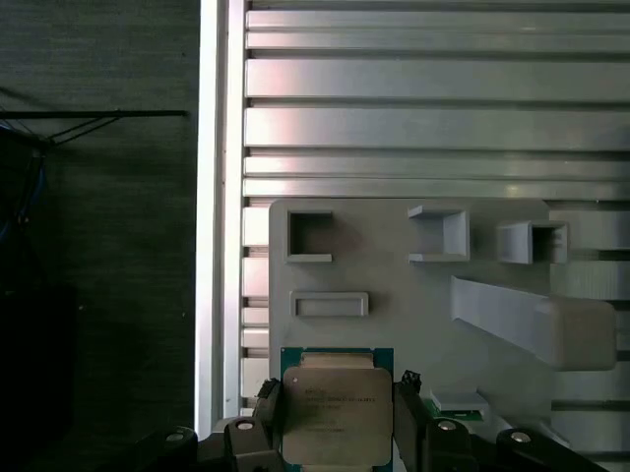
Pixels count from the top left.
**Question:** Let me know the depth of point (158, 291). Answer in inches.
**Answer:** 44.9 inches

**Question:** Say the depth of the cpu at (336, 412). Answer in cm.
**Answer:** 15.2 centimetres

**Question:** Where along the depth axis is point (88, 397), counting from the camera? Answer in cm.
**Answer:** 113.7 centimetres

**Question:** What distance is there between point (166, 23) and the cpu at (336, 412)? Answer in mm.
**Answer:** 1322 millimetres

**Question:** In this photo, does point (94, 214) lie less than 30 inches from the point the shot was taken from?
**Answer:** nope

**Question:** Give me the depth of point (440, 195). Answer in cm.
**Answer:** 30.8 centimetres

